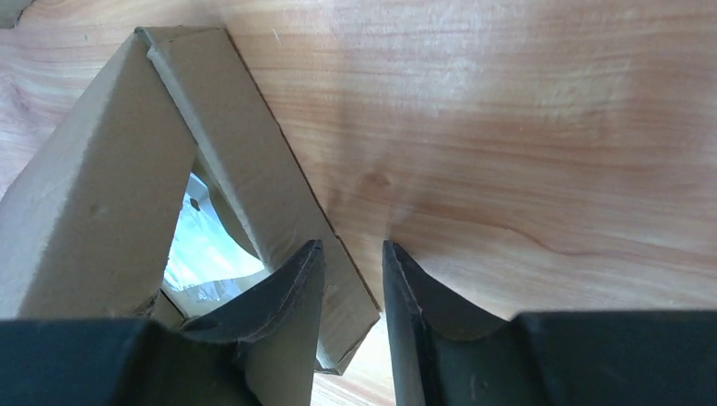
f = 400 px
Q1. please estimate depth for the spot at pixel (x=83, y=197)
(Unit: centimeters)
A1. Depth: 11.1 cm.

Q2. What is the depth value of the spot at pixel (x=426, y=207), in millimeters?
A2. The spot at pixel (x=426, y=207) sits about 133 mm away.

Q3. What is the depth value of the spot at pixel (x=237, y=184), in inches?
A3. It's about 5.4 in away.

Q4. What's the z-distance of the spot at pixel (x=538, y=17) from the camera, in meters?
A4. I'd estimate 0.090 m.

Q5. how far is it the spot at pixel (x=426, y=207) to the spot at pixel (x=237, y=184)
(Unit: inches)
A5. It's about 2.6 in.

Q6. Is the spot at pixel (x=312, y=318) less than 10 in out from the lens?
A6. yes

